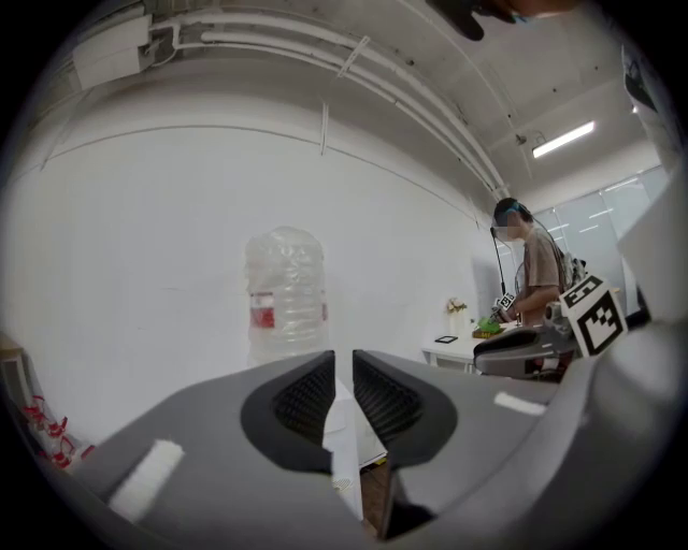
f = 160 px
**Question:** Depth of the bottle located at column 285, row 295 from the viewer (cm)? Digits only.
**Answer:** 41.5

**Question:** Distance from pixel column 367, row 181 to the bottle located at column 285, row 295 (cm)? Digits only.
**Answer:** 96.5

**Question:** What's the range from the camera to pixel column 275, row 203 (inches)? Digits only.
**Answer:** 27.4

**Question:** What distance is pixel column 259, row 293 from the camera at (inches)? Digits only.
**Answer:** 16.1

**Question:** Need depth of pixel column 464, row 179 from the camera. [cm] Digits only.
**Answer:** 228.1

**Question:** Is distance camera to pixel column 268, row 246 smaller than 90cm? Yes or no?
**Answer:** yes

